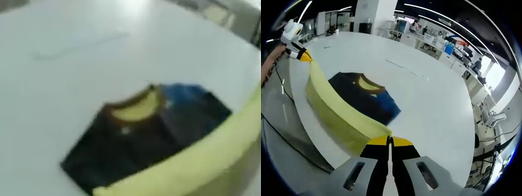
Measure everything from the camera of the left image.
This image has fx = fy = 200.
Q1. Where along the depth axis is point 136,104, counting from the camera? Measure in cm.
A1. roughly 37.1 centimeters

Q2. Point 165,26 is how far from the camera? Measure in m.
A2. roughly 0.679 meters

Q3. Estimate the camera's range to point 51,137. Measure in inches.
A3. roughly 11.9 inches

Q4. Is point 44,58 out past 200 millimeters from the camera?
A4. yes

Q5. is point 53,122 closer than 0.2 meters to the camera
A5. no

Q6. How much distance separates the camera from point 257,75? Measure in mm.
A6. roughly 530 millimeters

